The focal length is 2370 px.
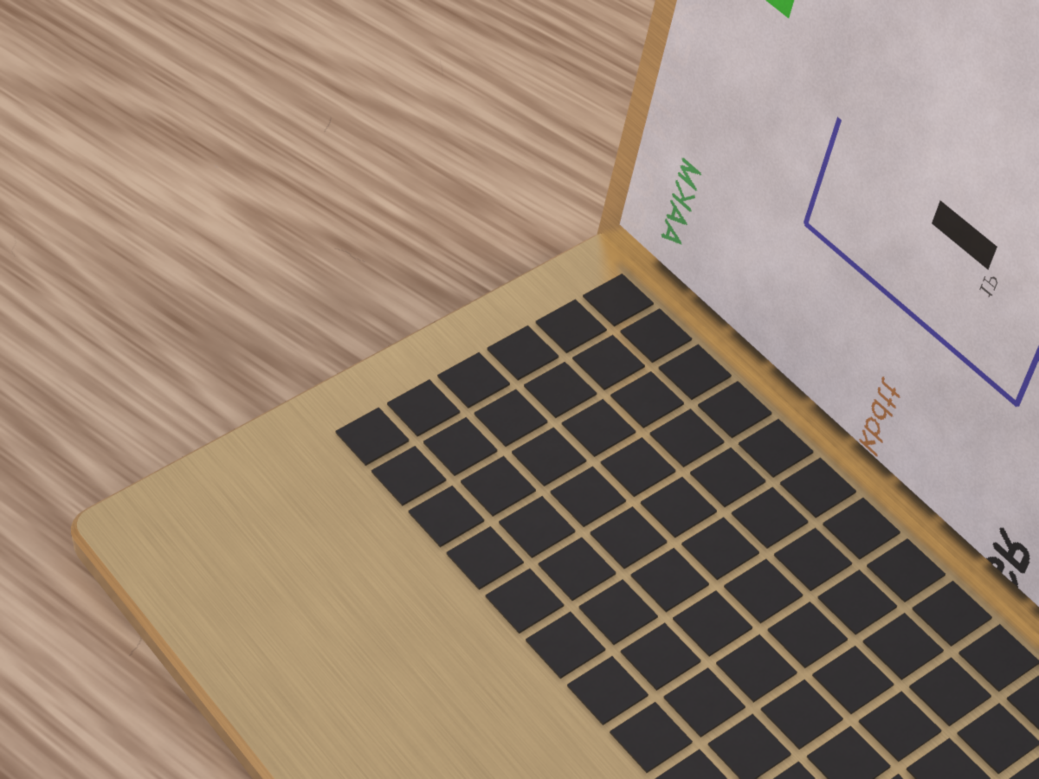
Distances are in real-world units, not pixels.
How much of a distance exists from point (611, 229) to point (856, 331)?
110mm

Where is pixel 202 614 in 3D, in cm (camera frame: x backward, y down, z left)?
(-67.1, 6.4, 9.0)

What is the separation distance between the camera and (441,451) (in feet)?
2.330

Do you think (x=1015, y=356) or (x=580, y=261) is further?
(x=580, y=261)

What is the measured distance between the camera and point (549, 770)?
639mm

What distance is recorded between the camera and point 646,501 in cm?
69.9

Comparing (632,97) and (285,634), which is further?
(632,97)

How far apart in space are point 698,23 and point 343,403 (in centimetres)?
15.7

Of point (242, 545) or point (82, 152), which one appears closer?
point (242, 545)

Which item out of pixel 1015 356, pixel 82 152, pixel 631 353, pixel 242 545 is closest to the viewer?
pixel 1015 356

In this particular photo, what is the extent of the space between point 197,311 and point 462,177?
0.106 m

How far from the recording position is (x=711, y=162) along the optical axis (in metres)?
0.718

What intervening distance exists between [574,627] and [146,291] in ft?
0.646

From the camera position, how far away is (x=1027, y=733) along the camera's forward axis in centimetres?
64.7

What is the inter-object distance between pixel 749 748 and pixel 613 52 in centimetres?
30.2

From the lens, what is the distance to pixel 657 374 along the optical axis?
733 mm

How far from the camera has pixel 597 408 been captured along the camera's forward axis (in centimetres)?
72.2

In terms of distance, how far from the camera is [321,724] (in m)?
0.647

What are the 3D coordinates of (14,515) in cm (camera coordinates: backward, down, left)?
(-70.9, 3.8, 15.1)

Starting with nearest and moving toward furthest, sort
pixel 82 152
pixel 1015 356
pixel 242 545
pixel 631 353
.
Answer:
pixel 1015 356 < pixel 242 545 < pixel 631 353 < pixel 82 152

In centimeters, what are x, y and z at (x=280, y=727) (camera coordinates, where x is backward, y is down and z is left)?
(-64.7, 9.2, 6.5)

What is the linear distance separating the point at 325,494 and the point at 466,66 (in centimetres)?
20.9

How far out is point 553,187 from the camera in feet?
2.638
